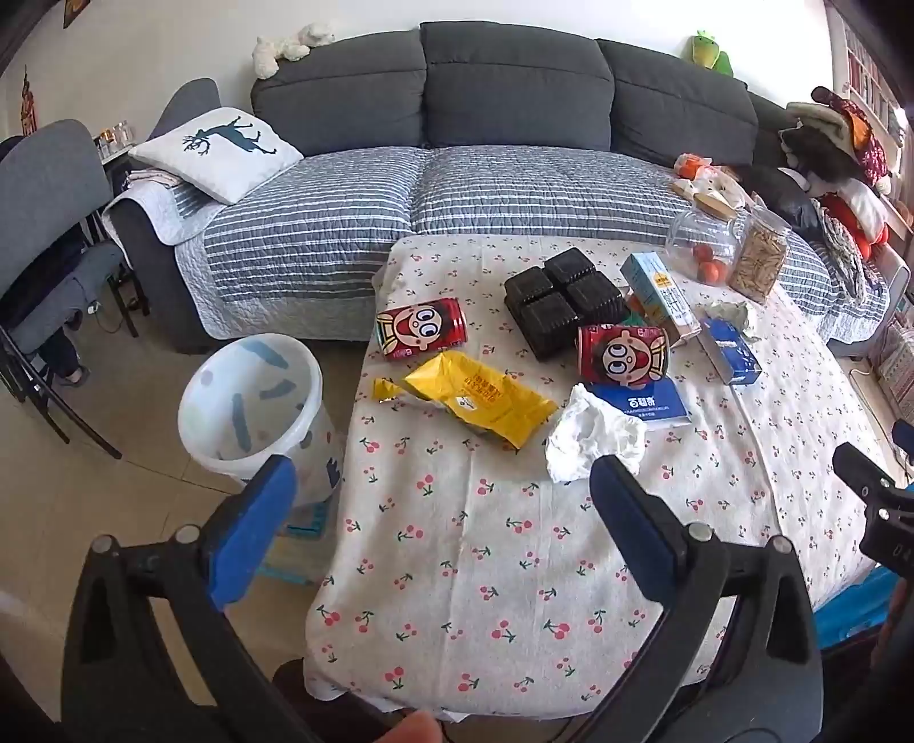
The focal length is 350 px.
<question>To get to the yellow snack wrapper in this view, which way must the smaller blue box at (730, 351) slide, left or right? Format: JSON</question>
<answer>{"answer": "left"}</answer>
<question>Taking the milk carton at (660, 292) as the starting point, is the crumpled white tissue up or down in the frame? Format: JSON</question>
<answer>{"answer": "down"}</answer>
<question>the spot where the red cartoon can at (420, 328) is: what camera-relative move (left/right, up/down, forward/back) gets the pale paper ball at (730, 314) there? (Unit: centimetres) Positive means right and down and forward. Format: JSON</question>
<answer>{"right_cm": -40.4, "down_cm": 3.1, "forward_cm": -1.6}</answer>
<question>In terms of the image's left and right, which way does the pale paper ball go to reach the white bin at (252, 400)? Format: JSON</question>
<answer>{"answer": "left"}</answer>
